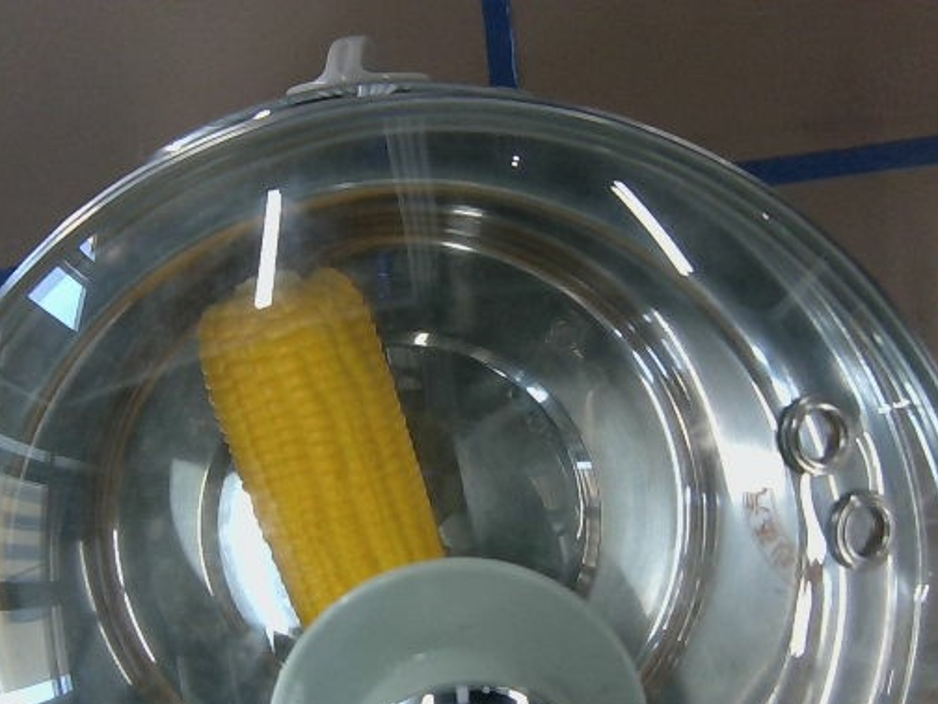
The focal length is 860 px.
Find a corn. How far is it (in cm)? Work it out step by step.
Pixel: (300, 382)
Edges: (237, 467), (401, 412)
Apparent size = sqrt((401 - 237)^2 + (467 - 412)^2) = 173 px
Physical size ≈ 4.9 cm
Depth = focal length * physical size / apparent size = 860 * 4.9 / 173 = 24.4 cm
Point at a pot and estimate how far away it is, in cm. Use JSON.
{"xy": [672, 410], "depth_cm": 25.0}
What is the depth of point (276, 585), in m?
0.282
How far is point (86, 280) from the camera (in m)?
0.187
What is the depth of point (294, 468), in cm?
23.5
